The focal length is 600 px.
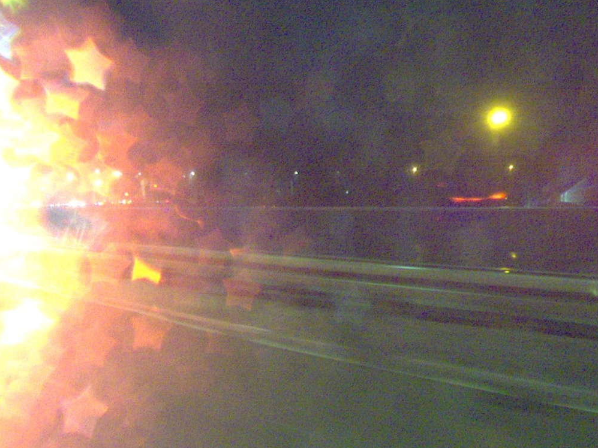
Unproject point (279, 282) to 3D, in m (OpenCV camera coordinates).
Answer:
(-0.23, 0.66, 6.92)

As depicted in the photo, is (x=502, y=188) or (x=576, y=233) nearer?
(x=576, y=233)

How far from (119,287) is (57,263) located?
3.87 metres

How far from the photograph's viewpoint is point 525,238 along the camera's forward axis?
320 inches

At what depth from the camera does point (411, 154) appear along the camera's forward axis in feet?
68.1

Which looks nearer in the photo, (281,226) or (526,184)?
(281,226)

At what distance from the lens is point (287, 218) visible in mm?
10736

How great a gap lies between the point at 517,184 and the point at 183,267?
1488 inches

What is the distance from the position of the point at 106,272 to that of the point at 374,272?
6395mm

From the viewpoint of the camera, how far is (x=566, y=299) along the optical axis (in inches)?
197

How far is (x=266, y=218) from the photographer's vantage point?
11.2 metres

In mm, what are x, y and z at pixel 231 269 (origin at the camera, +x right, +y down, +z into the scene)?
(-851, 551, 7511)

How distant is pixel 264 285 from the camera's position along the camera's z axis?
8675mm

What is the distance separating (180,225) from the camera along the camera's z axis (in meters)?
13.1

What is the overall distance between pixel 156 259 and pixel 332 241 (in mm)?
3145

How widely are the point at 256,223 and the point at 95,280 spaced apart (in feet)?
10.2

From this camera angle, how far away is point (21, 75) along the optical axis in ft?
8.39

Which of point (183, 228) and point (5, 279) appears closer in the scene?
point (5, 279)

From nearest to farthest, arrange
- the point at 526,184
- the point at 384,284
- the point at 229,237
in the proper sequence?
the point at 384,284, the point at 229,237, the point at 526,184

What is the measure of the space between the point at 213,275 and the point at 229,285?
0.31 m

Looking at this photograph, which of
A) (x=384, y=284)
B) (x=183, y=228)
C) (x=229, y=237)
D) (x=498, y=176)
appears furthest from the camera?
(x=498, y=176)

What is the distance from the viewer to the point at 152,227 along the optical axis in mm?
13707

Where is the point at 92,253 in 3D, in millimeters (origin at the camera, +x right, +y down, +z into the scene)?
(-3455, 484, 9855)
